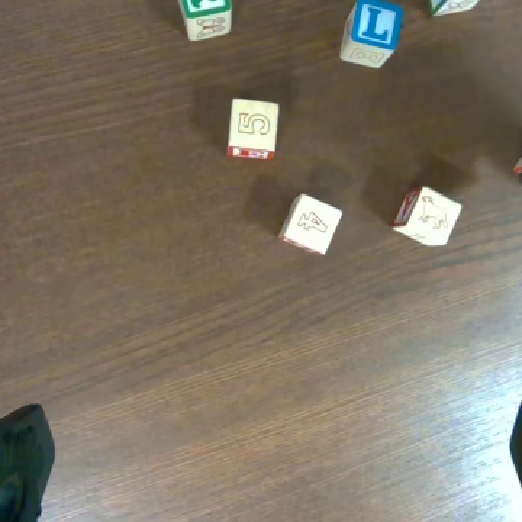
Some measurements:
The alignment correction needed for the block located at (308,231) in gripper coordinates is 1.5 cm right and 4.3 cm down.
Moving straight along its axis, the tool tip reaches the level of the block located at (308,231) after 21.0 cm.
